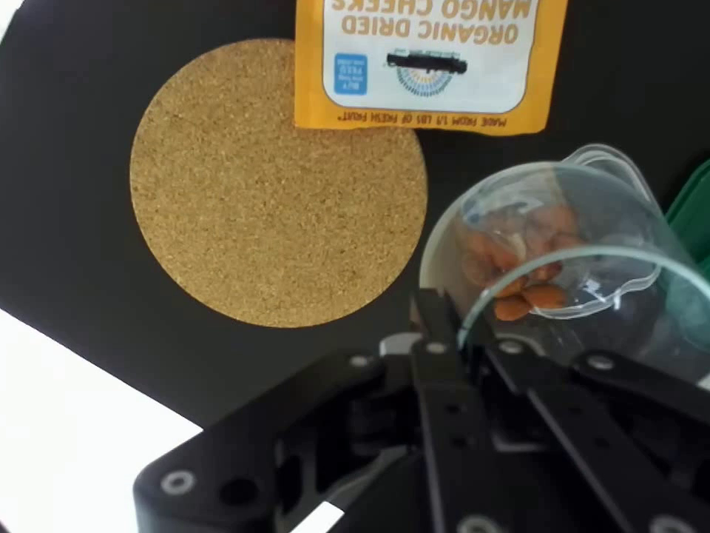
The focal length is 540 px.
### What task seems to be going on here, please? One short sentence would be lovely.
The gripper seems to be holding or handling a clear glass.

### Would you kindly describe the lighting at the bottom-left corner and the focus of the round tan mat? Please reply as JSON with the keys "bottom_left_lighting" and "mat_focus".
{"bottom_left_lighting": "very bright, overexposed white", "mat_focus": "fairly sharp"}

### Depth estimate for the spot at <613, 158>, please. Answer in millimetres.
329

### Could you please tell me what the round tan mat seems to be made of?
Cork

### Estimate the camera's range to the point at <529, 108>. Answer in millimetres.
316

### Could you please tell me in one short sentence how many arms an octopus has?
An octopus has eight arms.

